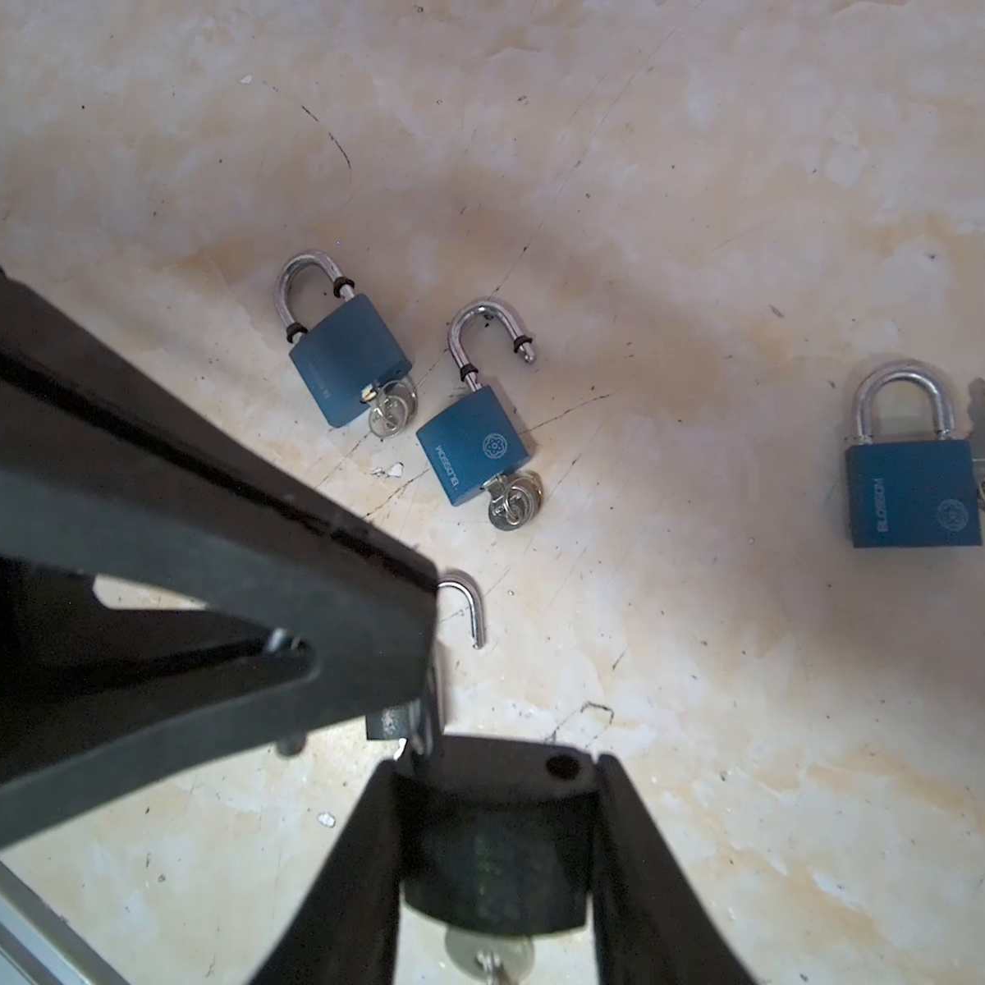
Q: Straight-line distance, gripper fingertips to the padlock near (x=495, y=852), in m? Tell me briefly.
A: The separation between the fingertips and the padlock near (x=495, y=852) measures 0.012 m.
